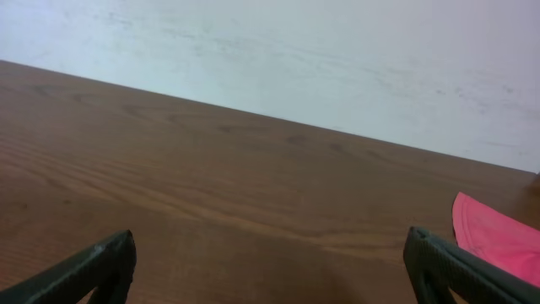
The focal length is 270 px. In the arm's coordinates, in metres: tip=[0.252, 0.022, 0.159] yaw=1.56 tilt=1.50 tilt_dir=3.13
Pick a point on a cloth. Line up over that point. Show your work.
Cloth: pixel (494, 236)
Going straight down, the gripper lands: below the picture
Gap right in the picture: about 0.343 m
Gap up in the picture: about 0.216 m
Picture right, in the arm's axes = (cos(yaw), sin(yaw)) = (cos(1.56), sin(1.56)) = (0.011, 1.000)
Picture up, in the arm's axes = (-sin(yaw), cos(yaw)) = (-1.000, 0.011)
Move = gap right * picture right + gap up * picture up = 0.343 * (0.011, 1.000) + 0.216 * (-1.000, 0.011) = (-0.212, 0.345) m
New position = tip + move = (0.252, 0.022) + (-0.212, 0.345) = (0.040, 0.367) m
Distance to move = sqrt((-0.212)^2 + 0.345^2) = 0.405 m
Already lined up (within 0.02 m)? 0.405 >= 0.02, so no
